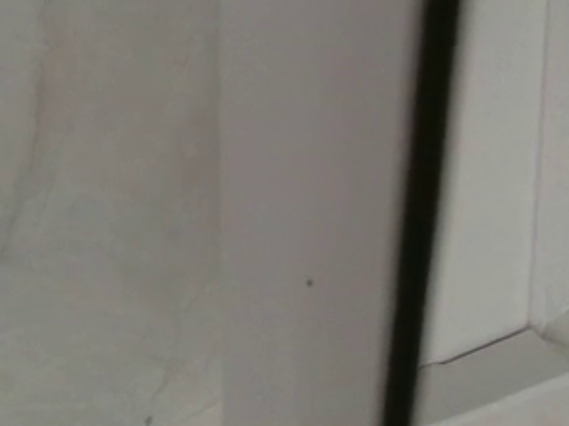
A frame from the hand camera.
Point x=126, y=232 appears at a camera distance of thirty-five centimetres.
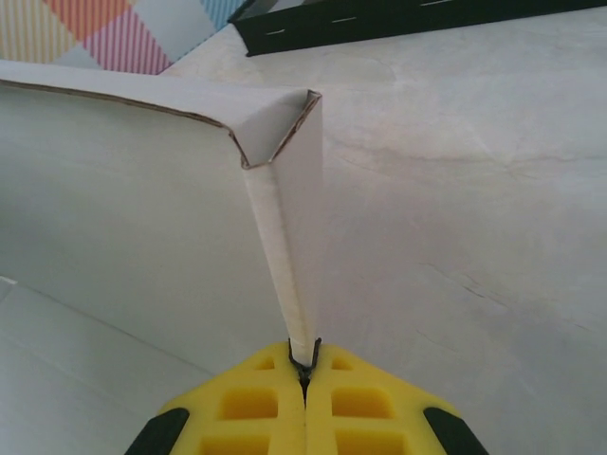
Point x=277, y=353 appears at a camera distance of eight centimetres.
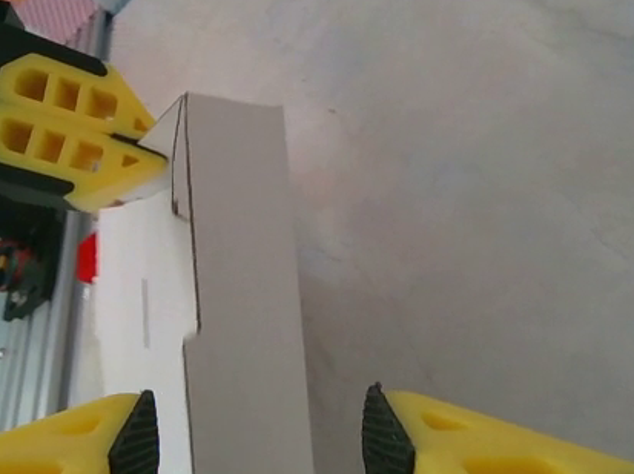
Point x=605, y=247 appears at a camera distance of twenty-two centimetres.
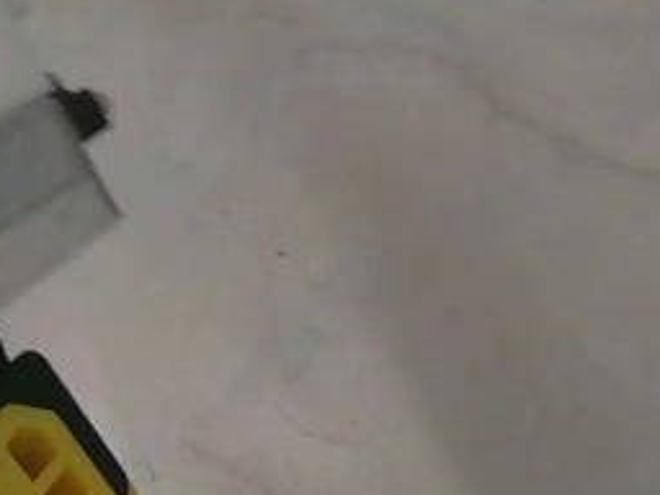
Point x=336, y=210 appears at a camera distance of forty-four centimetres.
